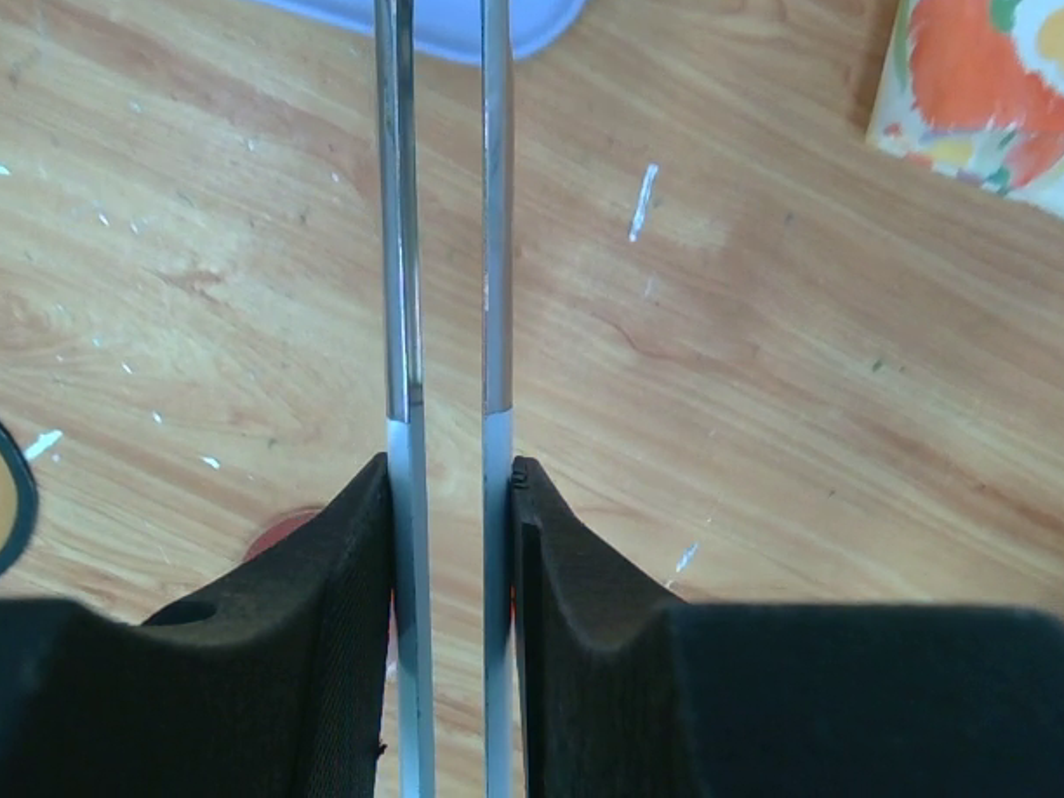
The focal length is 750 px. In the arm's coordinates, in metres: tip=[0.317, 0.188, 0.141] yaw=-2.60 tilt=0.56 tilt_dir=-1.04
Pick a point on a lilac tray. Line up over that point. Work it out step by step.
Lilac tray: pixel (543, 16)
Spot straight below the gripper: (471, 324)
Gap right in the image ~ 0.023 m
Gap up in the image ~ 0.100 m
Image right, in the arm's axes = (cos(yaw), sin(yaw)) = (cos(-2.60), sin(-2.60)) = (-0.857, -0.516)
Image up, in the arm's axes = (-sin(yaw), cos(yaw)) = (0.516, -0.857)
Move = gap right * image right + gap up * image up = 0.023 * (-0.857, -0.516) + 0.100 * (0.516, -0.857) = (0.032, -0.098) m
New position = tip + move = (0.317, 0.188) + (0.032, -0.098) = (0.349, 0.090) m
Distance to move = sqrt(0.032**2 + (-0.098)**2) = 0.103 m
Lined up to begin with (within 0.02 m)? 0.103 >= 0.02, so no
